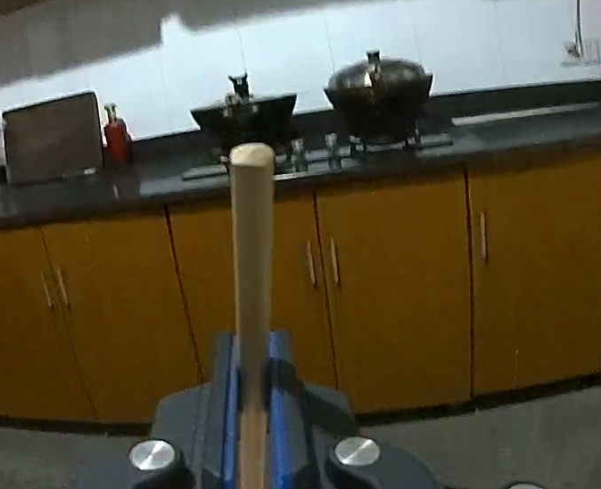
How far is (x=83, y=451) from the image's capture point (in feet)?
5.064

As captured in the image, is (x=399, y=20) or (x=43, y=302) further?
(x=399, y=20)

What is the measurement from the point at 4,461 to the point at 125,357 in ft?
1.906

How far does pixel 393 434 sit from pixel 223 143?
3.148 ft

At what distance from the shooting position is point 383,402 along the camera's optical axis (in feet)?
4.892

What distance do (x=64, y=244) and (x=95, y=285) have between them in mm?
140

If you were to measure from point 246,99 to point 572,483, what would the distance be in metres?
1.286

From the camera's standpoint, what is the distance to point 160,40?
1.764 meters

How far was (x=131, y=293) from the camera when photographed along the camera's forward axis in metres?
1.422

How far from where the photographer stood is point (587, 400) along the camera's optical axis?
1.410 meters

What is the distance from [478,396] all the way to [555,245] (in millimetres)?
496

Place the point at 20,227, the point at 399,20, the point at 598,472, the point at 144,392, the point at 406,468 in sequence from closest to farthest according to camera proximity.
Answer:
the point at 406,468
the point at 598,472
the point at 20,227
the point at 144,392
the point at 399,20

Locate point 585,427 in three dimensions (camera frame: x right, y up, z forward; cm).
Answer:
(78.7, -50.6, 130.0)

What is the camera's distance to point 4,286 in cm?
145.4

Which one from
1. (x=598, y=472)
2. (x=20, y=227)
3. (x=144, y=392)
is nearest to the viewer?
(x=598, y=472)

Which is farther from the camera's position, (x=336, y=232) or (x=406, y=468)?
(x=336, y=232)

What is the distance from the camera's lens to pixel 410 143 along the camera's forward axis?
56.69 inches

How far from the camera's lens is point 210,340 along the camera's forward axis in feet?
4.770

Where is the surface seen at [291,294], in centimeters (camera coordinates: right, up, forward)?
(-2.3, -12.8, 139.6)

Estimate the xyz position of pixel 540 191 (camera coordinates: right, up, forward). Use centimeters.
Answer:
(60.1, 12.5, 127.1)

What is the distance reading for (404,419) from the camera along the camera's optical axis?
1.529 meters

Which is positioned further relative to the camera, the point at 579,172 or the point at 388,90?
the point at 388,90

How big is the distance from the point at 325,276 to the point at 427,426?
0.543 metres
